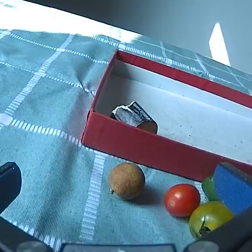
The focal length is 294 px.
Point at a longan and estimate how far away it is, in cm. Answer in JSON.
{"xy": [127, 181], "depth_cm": 19.2}
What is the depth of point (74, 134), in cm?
24.8
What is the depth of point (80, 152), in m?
0.233
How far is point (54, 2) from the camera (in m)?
1.280
